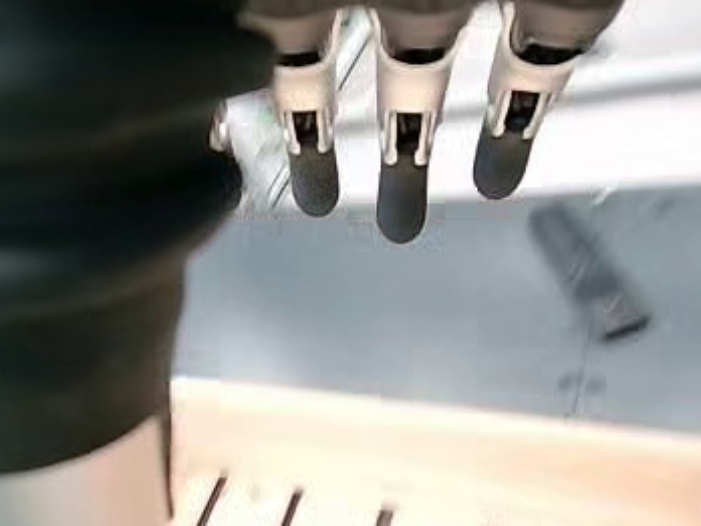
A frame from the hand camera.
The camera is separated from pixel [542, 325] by 0.488 m.
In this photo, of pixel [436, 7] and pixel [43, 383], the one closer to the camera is pixel [43, 383].
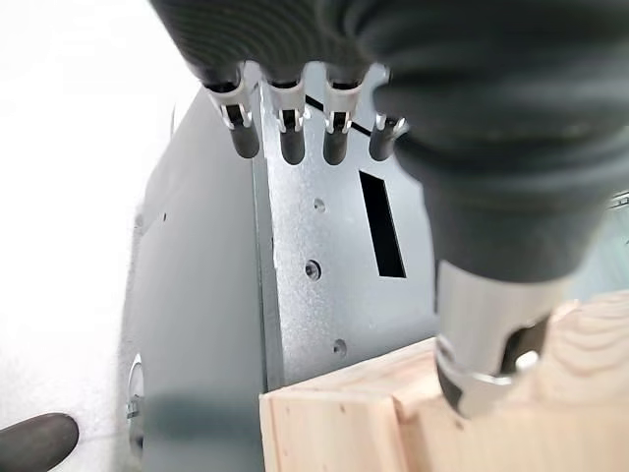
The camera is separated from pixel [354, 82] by 0.126 m.
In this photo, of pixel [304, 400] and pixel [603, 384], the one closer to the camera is pixel [603, 384].
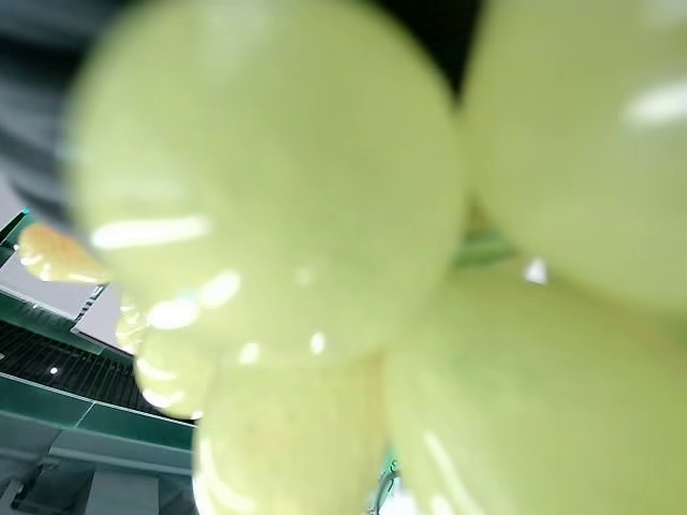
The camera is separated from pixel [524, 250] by 0.050 m.
